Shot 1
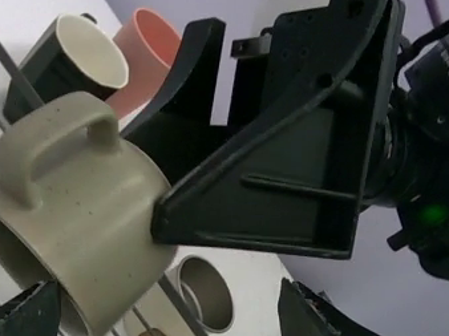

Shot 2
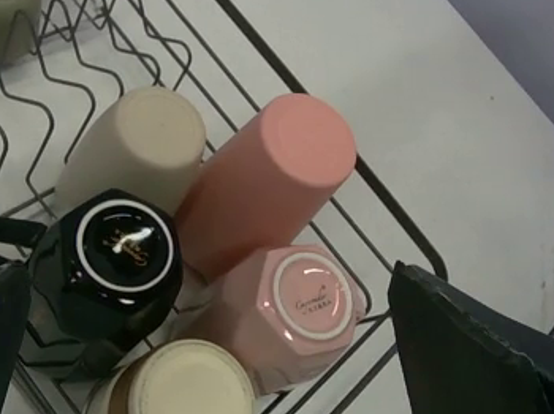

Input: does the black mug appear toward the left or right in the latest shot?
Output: left
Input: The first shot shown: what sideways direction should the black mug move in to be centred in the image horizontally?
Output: right
